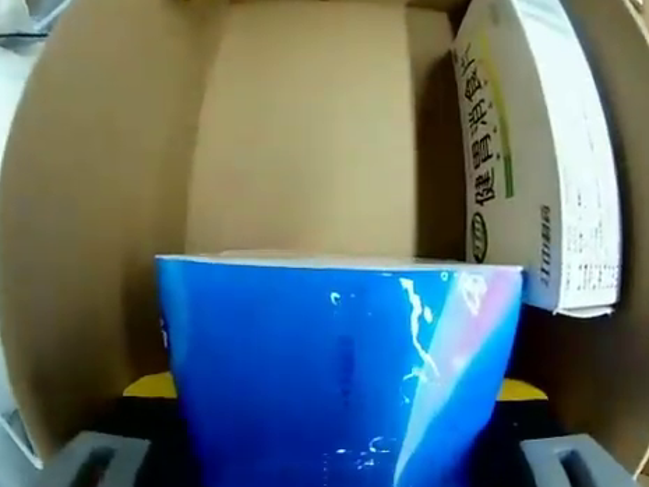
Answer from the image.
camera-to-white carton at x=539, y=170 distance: 5.9 cm
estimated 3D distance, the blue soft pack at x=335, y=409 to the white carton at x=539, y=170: 7.7 cm
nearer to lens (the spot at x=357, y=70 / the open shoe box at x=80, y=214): the open shoe box at x=80, y=214
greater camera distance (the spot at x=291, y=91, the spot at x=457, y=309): the spot at x=291, y=91
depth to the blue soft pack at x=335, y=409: 5.8 cm
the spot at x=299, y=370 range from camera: 5.9 cm
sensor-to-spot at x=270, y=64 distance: 11.8 cm
